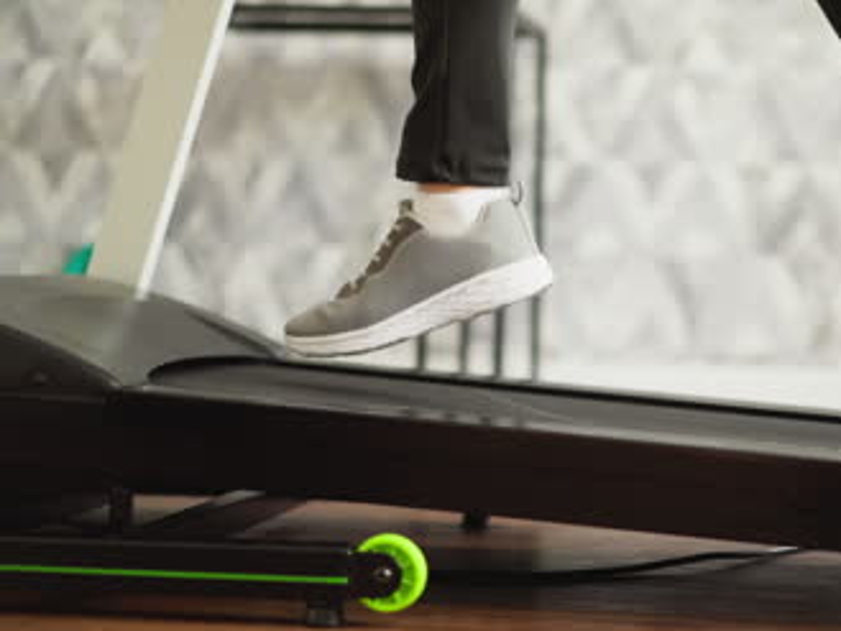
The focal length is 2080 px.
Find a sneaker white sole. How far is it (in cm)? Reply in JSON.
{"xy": [438, 310], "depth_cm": 198.0}
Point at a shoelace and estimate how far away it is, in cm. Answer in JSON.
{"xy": [384, 249], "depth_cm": 199.9}
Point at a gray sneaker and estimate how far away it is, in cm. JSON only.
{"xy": [425, 284], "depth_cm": 197.0}
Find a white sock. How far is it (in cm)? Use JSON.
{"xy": [453, 208], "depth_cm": 196.5}
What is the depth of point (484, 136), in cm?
196.6
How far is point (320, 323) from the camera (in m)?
1.975
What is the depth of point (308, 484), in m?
1.932
